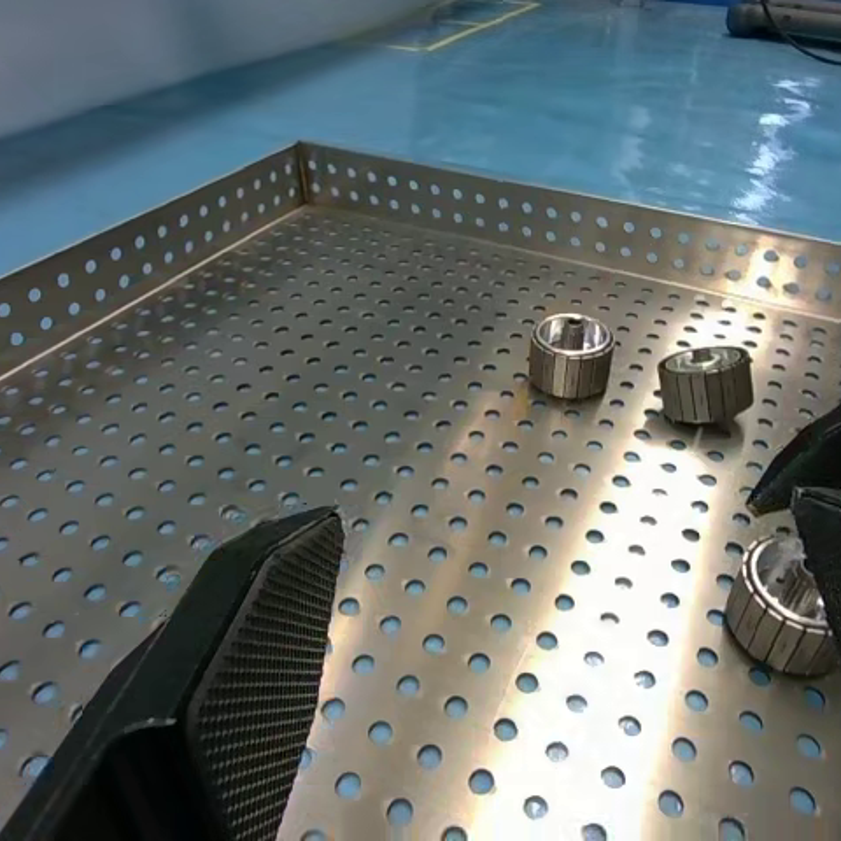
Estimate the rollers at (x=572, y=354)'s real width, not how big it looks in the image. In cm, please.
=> 3.3 cm
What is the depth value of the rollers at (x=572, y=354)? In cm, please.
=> 27.4 cm
